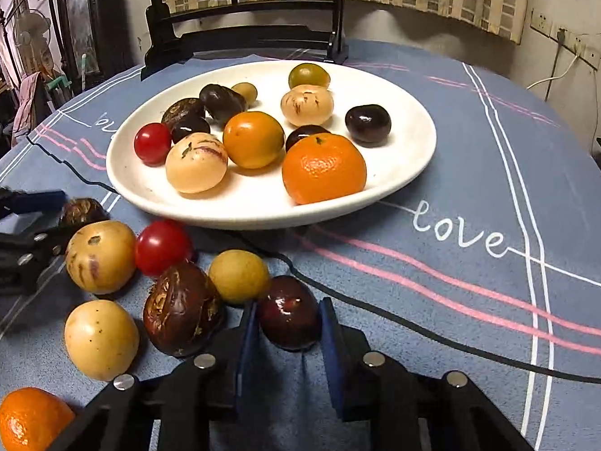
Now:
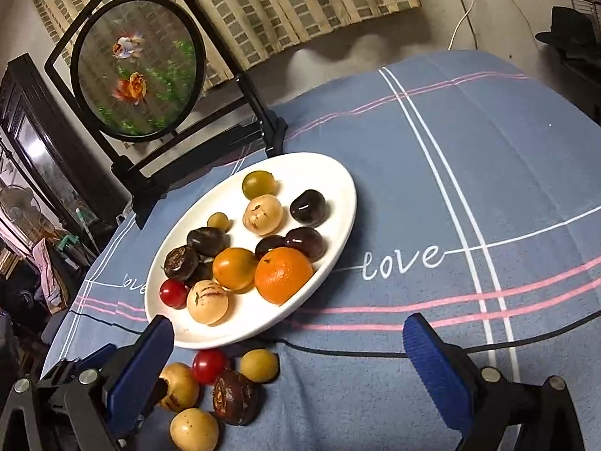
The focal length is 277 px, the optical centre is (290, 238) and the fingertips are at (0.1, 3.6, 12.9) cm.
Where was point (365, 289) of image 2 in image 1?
[413, 238]
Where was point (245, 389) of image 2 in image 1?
[208, 304]
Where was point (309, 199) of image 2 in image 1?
[374, 114]
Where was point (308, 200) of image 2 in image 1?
[373, 115]
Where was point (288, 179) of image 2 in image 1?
[344, 91]
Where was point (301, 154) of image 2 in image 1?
[371, 75]
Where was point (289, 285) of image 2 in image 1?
[329, 185]
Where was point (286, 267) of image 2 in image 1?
[339, 160]
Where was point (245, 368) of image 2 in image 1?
[220, 272]
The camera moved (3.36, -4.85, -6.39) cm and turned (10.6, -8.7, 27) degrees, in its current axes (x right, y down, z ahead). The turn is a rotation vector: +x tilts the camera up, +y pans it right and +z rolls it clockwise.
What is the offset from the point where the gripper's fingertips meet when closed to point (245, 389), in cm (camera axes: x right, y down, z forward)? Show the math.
Match in image 1: (208, 304)
Lens distortion: too large to triangulate
Depth by eye ~ 16.6 cm
Right of the camera ~ -3.1 cm
Down from the camera ~ 10.2 cm
From the fingertips = (right, down, depth) - fingertips = (-3.1, 10.2, 16.6) - (0.1, 3.6, 12.9) = (-3.2, 6.6, 3.7) cm
Would the fingertips close on that exact spot? no
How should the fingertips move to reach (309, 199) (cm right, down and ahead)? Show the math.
Match in image 1: (374, 114)
Lens distortion: too large to triangulate
Depth by eye ~ 25.5 cm
Right of the camera = (x - centre x) * depth / focal length = (309 - 290) * 25.5 / 277 = 1.7 cm
Down from the camera = (y - centre y) * depth / focal length = (199 - 238) * 25.5 / 277 = -3.6 cm
From the fingertips = (right, down, depth) - fingertips = (1.7, -3.6, 25.5) - (0.1, 3.6, 12.9) = (1.6, -7.2, 12.6) cm
Would the fingertips close on that exact spot? no
